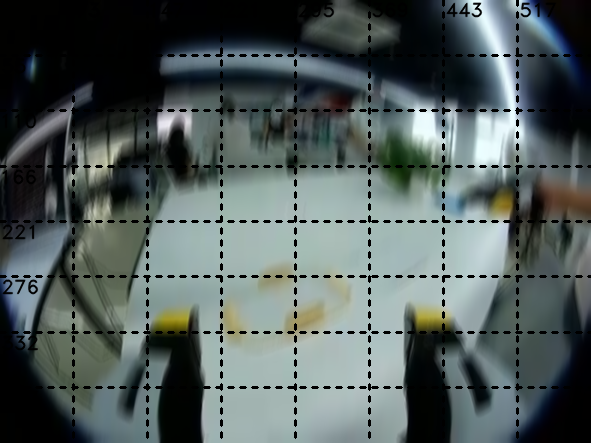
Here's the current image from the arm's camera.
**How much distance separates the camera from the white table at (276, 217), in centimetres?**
59.4 cm

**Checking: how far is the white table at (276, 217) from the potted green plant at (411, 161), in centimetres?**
62.4 cm

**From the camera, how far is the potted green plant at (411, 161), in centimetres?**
73.3 cm

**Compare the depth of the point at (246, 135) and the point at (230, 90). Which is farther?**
The point at (230, 90)

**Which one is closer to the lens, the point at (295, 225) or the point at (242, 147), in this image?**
The point at (295, 225)

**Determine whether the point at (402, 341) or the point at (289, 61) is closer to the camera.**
The point at (402, 341)

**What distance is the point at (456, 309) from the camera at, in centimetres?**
24.2 cm

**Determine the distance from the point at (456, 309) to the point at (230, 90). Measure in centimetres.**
551.7 cm

